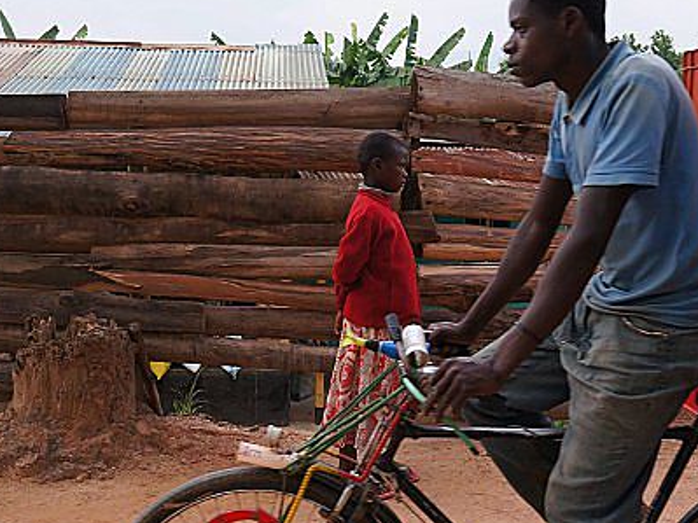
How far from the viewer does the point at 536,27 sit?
2.60 metres

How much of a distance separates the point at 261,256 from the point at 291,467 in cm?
379

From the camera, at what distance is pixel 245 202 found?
21.3 feet

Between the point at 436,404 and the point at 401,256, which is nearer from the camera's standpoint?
the point at 436,404

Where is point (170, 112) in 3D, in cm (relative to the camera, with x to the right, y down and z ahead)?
(-112, -93, 656)

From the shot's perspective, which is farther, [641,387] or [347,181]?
[347,181]

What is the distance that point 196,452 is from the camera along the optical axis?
604 cm

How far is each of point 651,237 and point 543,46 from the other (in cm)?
54

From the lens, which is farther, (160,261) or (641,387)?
(160,261)

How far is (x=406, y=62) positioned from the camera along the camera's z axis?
37.6ft

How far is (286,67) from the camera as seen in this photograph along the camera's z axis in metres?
9.44

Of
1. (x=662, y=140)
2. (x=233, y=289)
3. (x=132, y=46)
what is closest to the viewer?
(x=662, y=140)

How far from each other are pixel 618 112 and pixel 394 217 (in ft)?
8.79

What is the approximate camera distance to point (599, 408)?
2.58 metres

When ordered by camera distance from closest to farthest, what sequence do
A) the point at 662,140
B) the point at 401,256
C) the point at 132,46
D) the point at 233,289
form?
the point at 662,140
the point at 401,256
the point at 233,289
the point at 132,46

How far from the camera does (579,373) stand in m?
2.66

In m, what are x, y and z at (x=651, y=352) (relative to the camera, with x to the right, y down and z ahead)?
(0.75, 0.23, 2.57)

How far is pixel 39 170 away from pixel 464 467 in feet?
10.4

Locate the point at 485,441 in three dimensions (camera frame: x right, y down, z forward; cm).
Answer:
(38, 50, 286)

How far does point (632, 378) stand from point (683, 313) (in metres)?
0.20

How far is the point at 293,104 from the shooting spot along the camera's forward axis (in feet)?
21.3

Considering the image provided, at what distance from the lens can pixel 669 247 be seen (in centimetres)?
254

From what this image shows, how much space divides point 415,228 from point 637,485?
155 inches
